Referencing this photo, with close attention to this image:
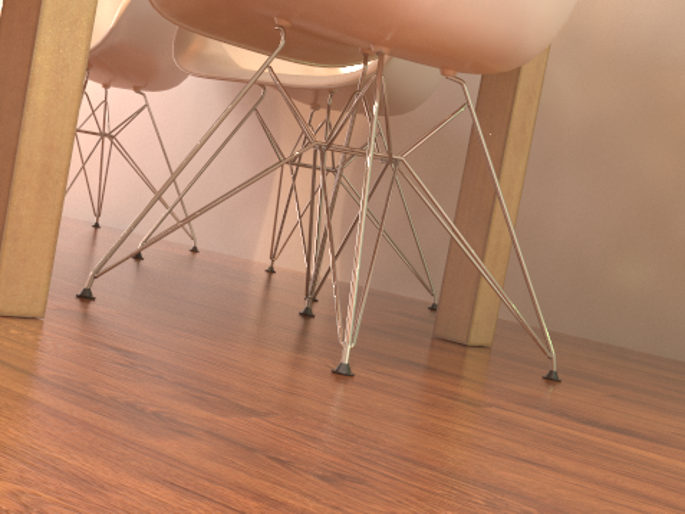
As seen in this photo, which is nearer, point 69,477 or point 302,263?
point 69,477

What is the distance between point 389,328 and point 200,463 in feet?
4.42

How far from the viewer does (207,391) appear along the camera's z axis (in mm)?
1176

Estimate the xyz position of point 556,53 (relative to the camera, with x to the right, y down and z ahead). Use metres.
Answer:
(0.50, -0.47, 2.98)

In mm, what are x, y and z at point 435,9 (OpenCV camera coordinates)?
(115, -306, 1583)

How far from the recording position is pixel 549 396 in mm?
1634

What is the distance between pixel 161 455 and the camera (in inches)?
34.2

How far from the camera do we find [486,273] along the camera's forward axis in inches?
71.0

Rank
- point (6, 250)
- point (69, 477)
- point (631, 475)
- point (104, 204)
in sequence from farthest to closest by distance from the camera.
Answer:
point (104, 204) > point (6, 250) > point (631, 475) > point (69, 477)

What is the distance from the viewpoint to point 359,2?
5.23 ft

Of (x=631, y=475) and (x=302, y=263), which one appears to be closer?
(x=631, y=475)

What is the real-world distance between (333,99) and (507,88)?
725 mm

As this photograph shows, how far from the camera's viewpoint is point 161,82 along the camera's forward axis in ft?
11.1

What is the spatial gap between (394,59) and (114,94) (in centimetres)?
171

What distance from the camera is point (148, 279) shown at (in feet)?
7.49

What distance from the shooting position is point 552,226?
2.94m

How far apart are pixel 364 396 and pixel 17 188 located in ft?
1.49

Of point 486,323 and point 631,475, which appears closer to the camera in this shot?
point 631,475

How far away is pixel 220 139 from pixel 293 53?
1.66 m

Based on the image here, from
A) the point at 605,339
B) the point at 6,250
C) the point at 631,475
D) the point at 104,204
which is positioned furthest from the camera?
the point at 104,204

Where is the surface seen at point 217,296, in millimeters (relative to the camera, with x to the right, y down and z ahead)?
(-218, 69, 2193)

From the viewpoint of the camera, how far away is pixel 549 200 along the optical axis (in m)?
2.96

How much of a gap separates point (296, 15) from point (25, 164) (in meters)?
0.47
